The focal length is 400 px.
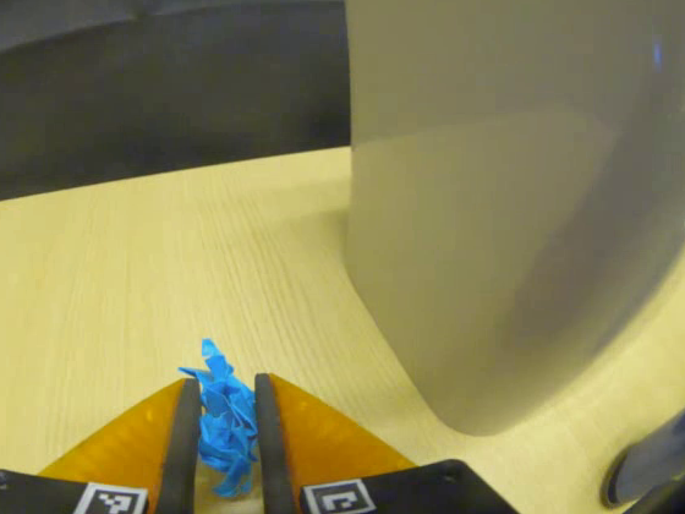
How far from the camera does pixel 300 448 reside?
0.328ft

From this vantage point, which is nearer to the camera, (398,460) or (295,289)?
(398,460)

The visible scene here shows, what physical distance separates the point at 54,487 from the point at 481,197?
0.156 metres

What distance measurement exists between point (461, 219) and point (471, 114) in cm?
4.5

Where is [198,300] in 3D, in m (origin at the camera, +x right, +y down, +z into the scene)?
(-0.093, 0.034, 0.245)

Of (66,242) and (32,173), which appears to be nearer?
(66,242)

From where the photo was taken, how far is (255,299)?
25.4 centimetres

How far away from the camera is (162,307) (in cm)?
23.4

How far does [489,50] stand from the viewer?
10.2cm

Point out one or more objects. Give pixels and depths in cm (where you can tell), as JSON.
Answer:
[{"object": "blue crumpled paper", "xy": [223, 421], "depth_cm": 13.4}, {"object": "pale grey bin", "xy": [527, 127]}, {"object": "wooden desktop", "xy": [26, 335], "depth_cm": 18.8}]

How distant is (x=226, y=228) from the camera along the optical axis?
312mm

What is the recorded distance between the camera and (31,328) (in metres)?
0.194

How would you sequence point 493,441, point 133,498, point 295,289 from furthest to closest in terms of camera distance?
1. point 295,289
2. point 493,441
3. point 133,498

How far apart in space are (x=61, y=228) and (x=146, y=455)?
0.295 m

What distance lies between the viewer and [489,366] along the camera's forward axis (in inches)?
6.14

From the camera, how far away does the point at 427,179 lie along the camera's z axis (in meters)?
0.163

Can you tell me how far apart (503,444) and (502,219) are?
0.495 ft

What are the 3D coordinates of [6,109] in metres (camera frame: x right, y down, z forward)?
(-0.375, -0.189, 0.294)
